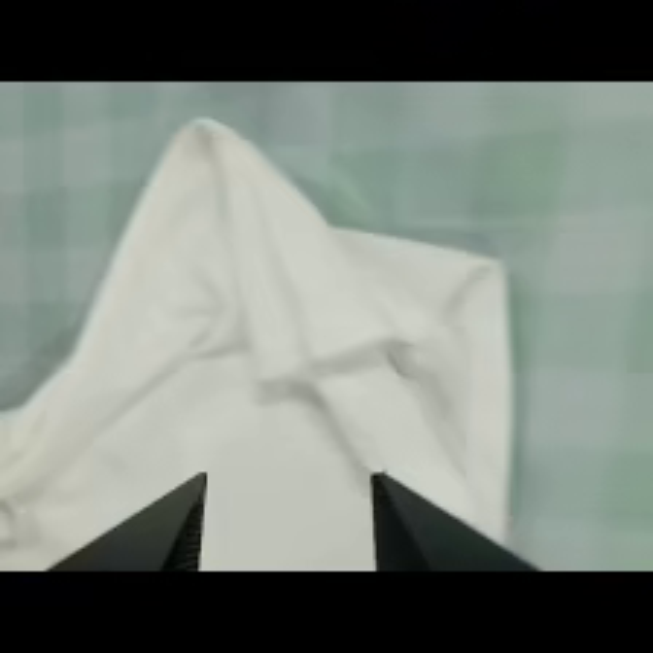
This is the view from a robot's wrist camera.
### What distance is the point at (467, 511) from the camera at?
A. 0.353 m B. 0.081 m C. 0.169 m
A

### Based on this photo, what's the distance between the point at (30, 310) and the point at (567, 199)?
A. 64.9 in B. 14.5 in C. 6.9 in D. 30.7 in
B

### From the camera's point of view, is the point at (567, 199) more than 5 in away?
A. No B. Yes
B

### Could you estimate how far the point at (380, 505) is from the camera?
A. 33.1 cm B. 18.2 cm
B

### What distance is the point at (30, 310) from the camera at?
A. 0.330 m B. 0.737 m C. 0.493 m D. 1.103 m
C

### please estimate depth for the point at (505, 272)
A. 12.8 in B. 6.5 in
A

